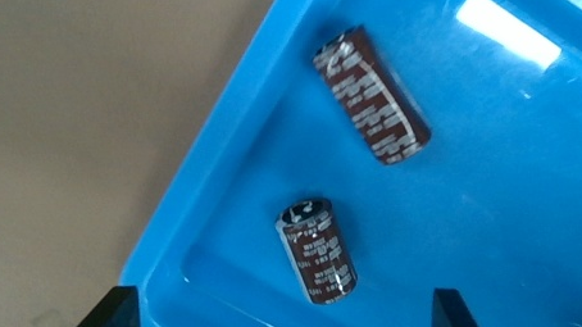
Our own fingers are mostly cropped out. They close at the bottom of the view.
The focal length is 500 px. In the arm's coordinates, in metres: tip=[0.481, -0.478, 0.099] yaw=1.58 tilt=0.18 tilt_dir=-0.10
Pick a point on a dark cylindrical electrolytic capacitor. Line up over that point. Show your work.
Dark cylindrical electrolytic capacitor: at (308, 227)
Where the gripper would land: (299, 207)
Offset right in the image ≈ 0.005 m
Offset up in the image ≈ -0.006 m
Image right, in the arm's axes = (cos(yaw), sin(yaw)) = (cos(1.58), sin(1.58)) = (-0.009, 1.000)
Image up, in the arm's axes = (-sin(yaw), cos(yaw)) = (-1.000, -0.009)
Move = offset right · image right + offset up · image up = 0.005 · (-0.009, 1.000) + (-0.006) · (-1.000, -0.009) = (0.006, 0.005) m
Target = tip + move = (0.481, -0.478) + (0.006, 0.005) = (0.487, -0.473) m
Distance to move = √(0.006² + 0.005²) = 0.008 m
Lined up to begin with (within 0.02 m)? 0.008 < 0.02, so yes
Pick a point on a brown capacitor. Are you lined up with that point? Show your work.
Brown capacitor: at (365, 89)
Where the gripper would land: (299, 207)
Offset right in the image ≈ 0.032 m
Offset up in the image ≈ 0.062 m
Image right, in the arm's axes = (cos(yaw), sin(yaw)) = (cos(1.58), sin(1.58)) = (-0.009, 1.000)
Image up, in the arm's axes = (-sin(yaw), cos(yaw)) = (-1.000, -0.009)
Move = offset right · image right + offset up · image up = 0.032 · (-0.009, 1.000) + 0.062 · (-1.000, -0.009) = (-0.062, 0.031) m
Target = tip + move = (0.481, -0.478) + (-0.062, 0.031) = (0.419, -0.447) m
Distance to move = √((-0.062)² + 0.031²) = 0.069 m
Lined up (within 0.02 m)? 0.069 ≥ 0.02, so no
